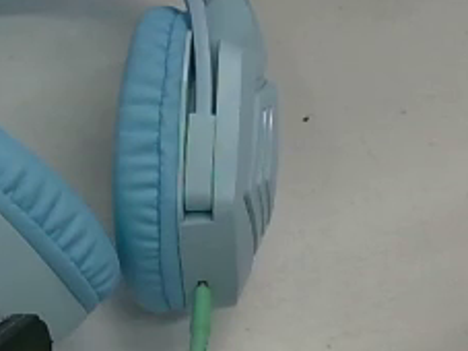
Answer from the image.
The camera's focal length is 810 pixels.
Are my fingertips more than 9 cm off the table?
yep
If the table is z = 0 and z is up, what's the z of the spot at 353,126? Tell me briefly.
Measured up from the table, the spot at 353,126 is at 0.0 cm.
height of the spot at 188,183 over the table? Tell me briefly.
Measured up from the table, the spot at 188,183 is at 8.3 cm.
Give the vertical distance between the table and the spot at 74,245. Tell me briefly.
Measured up from the table, the spot at 74,245 is at 8.5 cm.
